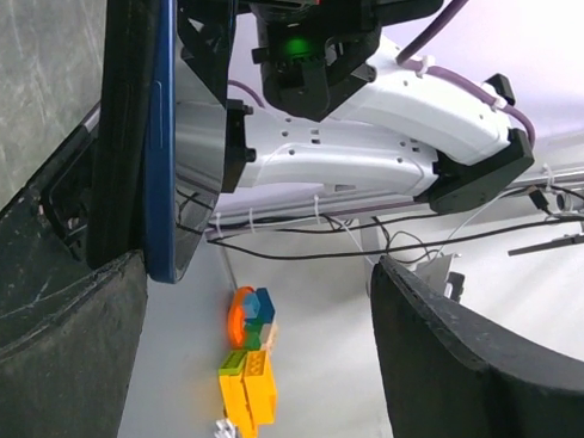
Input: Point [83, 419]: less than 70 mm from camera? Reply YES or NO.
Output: NO
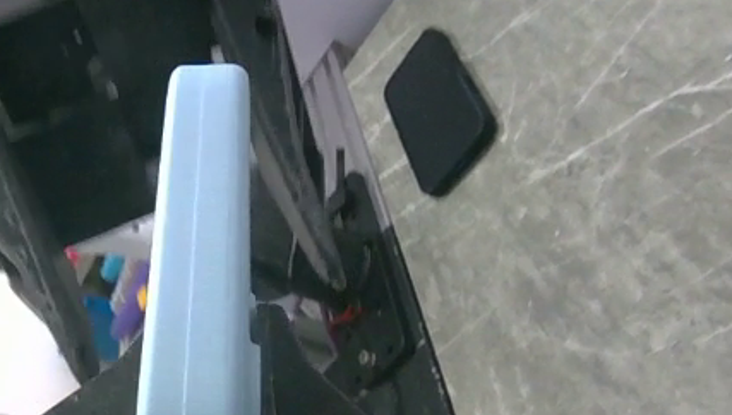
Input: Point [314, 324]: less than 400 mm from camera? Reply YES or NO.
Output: NO
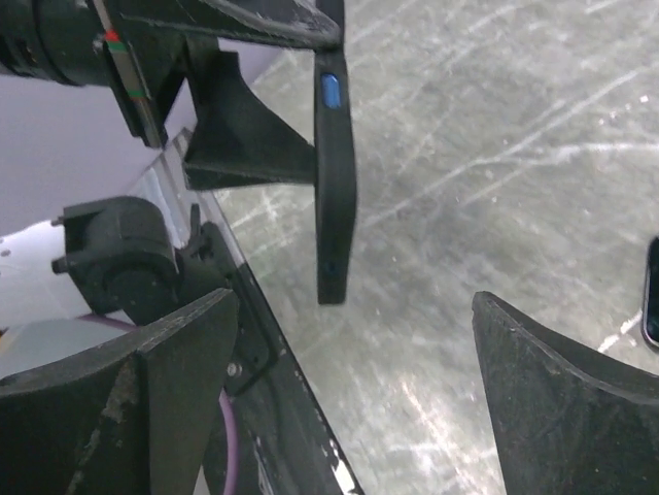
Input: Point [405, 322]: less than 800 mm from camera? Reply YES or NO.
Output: YES
